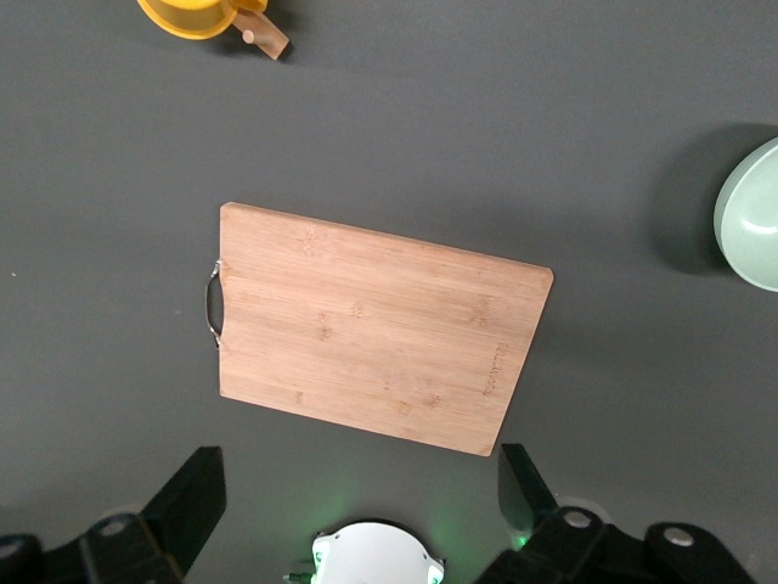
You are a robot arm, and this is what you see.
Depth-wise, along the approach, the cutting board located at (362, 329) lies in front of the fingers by 33.6 centimeters.
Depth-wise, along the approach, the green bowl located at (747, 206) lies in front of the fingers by 24.5 centimeters.
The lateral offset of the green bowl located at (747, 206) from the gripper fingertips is 31.1 centimeters right.
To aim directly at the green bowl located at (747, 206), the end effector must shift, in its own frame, up.
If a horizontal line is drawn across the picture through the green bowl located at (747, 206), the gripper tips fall below it.
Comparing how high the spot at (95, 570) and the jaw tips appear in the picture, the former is lower.
